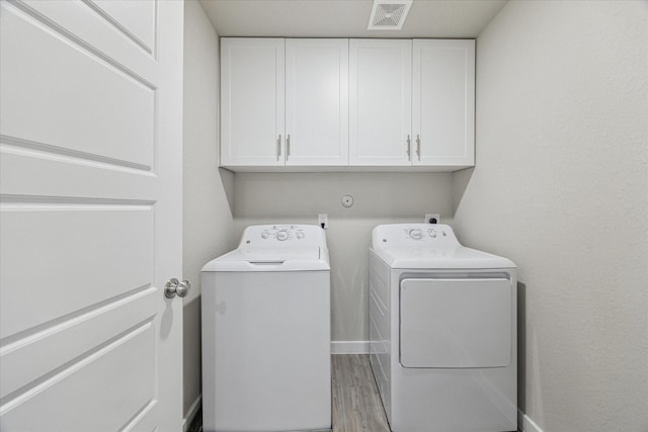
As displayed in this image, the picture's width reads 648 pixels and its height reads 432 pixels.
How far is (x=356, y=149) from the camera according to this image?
6.89 ft

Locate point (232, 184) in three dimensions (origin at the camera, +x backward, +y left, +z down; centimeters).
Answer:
(-240, 73, -25)

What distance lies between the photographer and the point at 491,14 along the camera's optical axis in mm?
1842

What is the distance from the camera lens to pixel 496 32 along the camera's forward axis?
1.85m

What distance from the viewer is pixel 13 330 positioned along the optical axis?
50 cm

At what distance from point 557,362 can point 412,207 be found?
1360 millimetres

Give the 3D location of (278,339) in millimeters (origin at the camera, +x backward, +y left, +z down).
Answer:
(-1538, 231, 633)

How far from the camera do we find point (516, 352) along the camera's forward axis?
159 centimetres

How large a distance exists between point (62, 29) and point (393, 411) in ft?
6.22

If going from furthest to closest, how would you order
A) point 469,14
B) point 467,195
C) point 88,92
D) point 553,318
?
point 467,195
point 469,14
point 553,318
point 88,92

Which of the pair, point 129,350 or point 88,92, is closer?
point 88,92

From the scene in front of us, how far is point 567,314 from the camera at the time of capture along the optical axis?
132 centimetres

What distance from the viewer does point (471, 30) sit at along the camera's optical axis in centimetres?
201

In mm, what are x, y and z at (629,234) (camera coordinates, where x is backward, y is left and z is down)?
(-1062, -1081, 65)

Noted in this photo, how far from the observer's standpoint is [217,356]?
1539 millimetres

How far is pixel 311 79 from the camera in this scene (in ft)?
6.77

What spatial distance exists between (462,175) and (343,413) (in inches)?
72.0

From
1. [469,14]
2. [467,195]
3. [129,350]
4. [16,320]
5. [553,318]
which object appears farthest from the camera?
[467,195]

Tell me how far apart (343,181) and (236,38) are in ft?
4.15

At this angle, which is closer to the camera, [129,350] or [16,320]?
[16,320]

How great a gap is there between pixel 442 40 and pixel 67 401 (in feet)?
8.40

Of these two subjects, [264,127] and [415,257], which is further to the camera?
[264,127]

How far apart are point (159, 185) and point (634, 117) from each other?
63.4 inches
